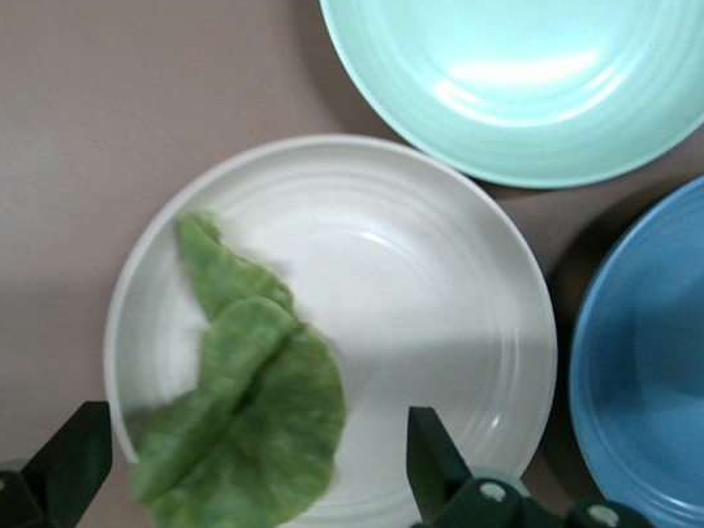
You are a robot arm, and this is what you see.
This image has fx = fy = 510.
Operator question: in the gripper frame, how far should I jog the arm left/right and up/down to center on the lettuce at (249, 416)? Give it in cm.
The gripper should go 1.0 cm to the left and 2.6 cm down.

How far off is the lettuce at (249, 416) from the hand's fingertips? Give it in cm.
It's 7.3 cm.

